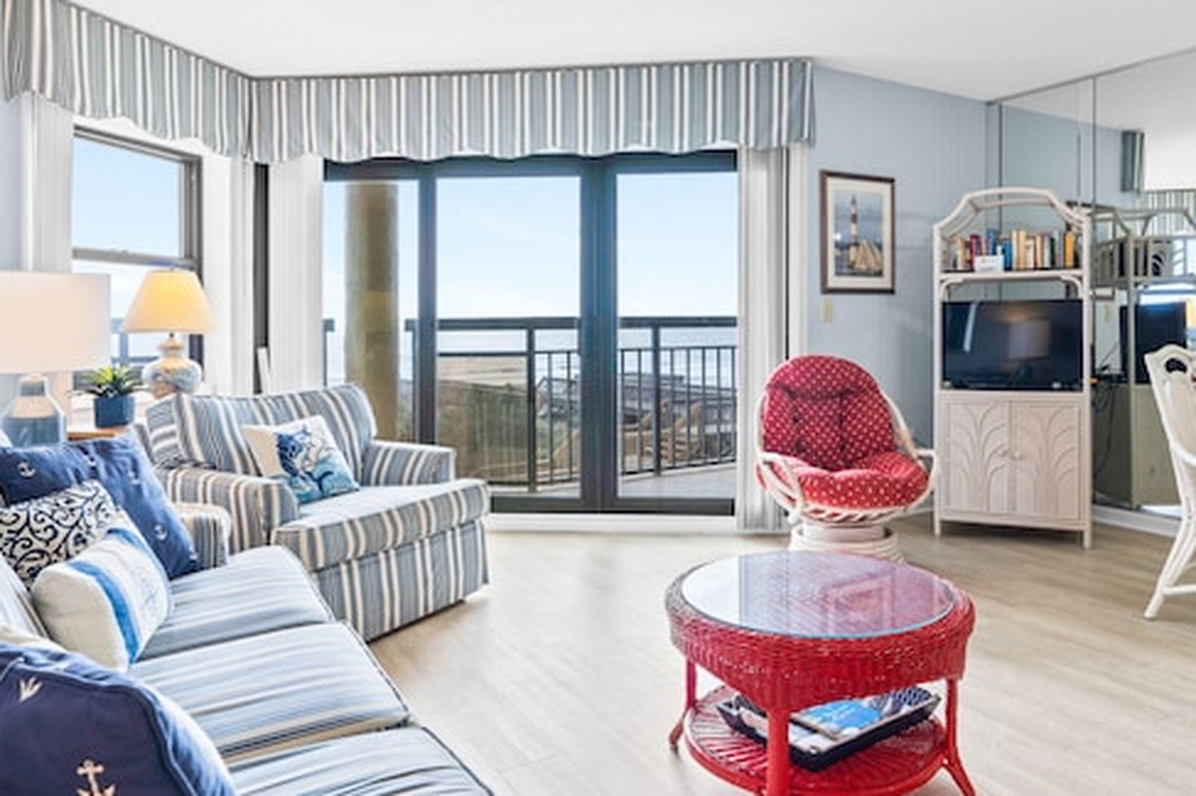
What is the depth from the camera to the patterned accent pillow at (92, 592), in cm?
175.7
